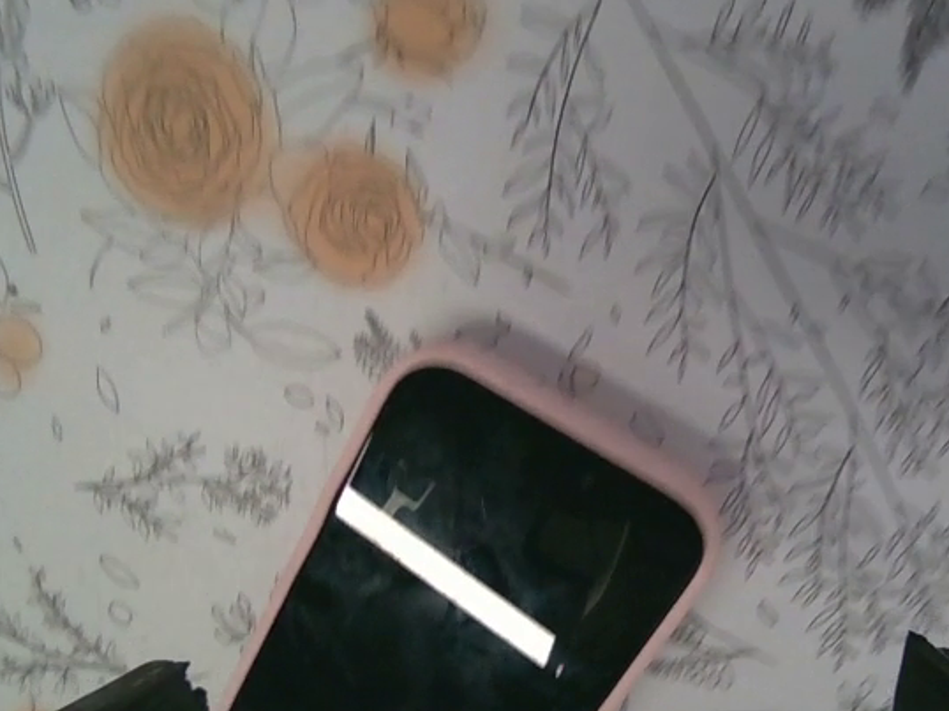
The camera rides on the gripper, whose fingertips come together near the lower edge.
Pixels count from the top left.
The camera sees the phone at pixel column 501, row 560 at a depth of 15.4 cm.
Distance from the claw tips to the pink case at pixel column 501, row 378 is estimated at 7.6 cm.
